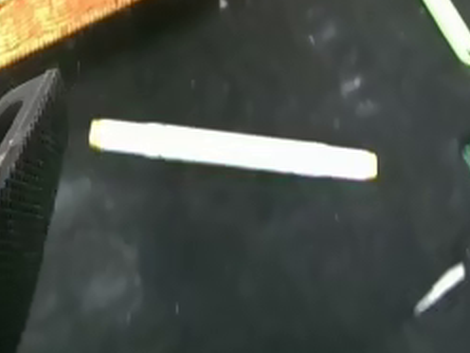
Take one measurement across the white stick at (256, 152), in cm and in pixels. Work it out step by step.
Actual span ≈ 15.3 cm
Edge pixels: (89, 133), (375, 166)
Apparent span = √((375 − 89)² + (166 − 133)²) = 288 px
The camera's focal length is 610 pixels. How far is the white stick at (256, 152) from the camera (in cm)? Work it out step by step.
Distance from the camera = focal length × actual span ÷ apparent span = 610 × 15.3 ÷ 288 = 32.4 cm
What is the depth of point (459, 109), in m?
0.362
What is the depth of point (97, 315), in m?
0.297
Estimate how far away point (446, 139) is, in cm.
35.4
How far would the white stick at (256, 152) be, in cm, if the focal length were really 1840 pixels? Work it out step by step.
Distance from the camera = focal length × actual span ÷ apparent span = 1840 × 15.3 ÷ 288 = 97.8 cm
